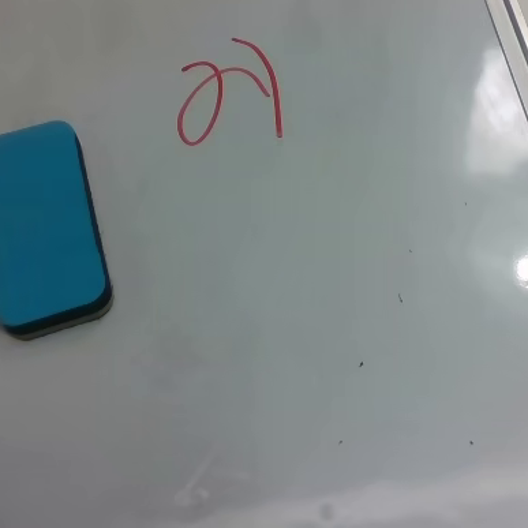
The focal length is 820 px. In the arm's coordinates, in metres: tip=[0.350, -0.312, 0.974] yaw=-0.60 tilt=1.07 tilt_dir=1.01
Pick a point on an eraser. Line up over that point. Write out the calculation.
Eraser: at (41, 227)
Going straight down, the gripper lands: below the picture
Error right in the picture: about -0.144 m
Error up in the picture: about 0.191 m
Picture right, in the arm's axes = (cos(yaw), sin(yaw)) = (cos(-0.60), sin(-0.60)) = (0.825, -0.565)
Picture up, in the arm's axes = (-sin(yaw), cos(yaw)) = (0.565, 0.825)
Move = error right * picture right + error up * picture up = -0.144 * (0.825, -0.565) + 0.191 * (0.565, 0.825) = (-0.011, 0.239) m
New position = tip + move = (0.350, -0.312) + (-0.011, 0.239) = (0.339, -0.073) m
Distance to move = sqrt((-0.011)^2 + 0.239^2) = 0.239 m
Lined up to begin with (within 0.02 m)? 0.239 >= 0.02, so no
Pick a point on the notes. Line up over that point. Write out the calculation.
Notes: at (228, 93)
Going straight down, the gripper lands: below the picture
Error right in the picture: about -0.059 m
Error up in the picture: about 0.285 m
Picture right, in the arm's axes = (cos(yaw), sin(yaw)) = (cos(-0.60), sin(-0.60)) = (0.825, -0.565)
Picture up, in the arm's axes = (-sin(yaw), cos(yaw)) = (0.565, 0.825)
Move = error right * picture right + error up * picture up = -0.059 * (0.825, -0.565) + 0.285 * (0.565, 0.825) = (0.112, 0.268) m
New position = tip + move = (0.350, -0.312) + (0.112, 0.268) = (0.462, -0.044) m
Distance to move = sqrt(0.112^2 + 0.268^2) = 0.290 m
Lined up to begin with (within 0.02 m)? 0.290 >= 0.02, so no
